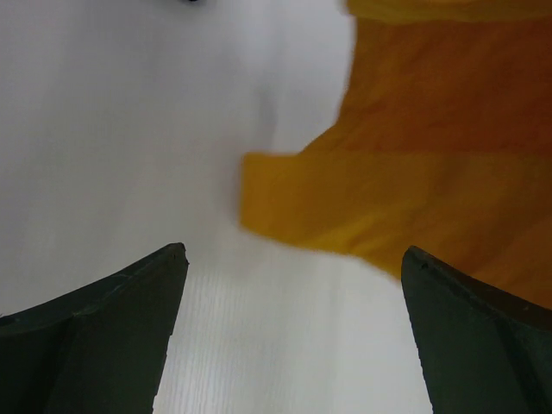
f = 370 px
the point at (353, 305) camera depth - 36.4 cm
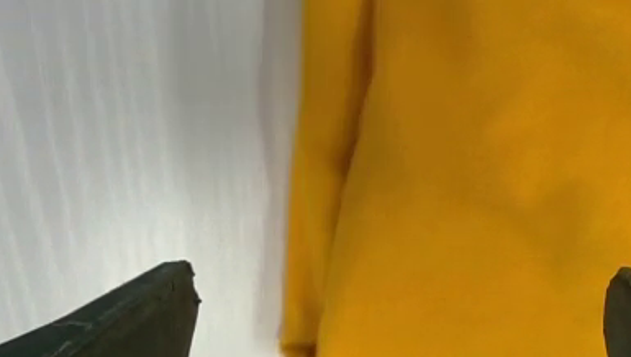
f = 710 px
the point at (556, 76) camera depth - 21.7 cm
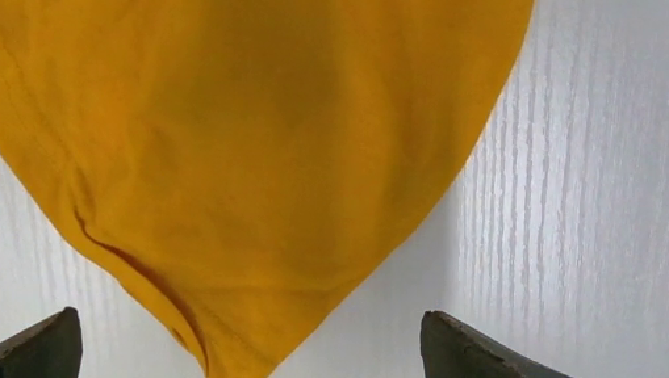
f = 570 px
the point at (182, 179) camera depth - 18.6 cm
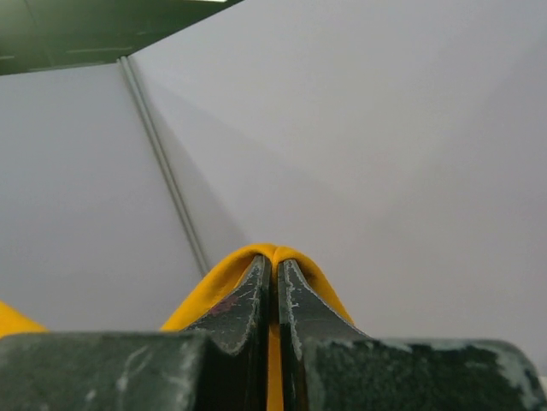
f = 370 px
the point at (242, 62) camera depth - 90.2 cm
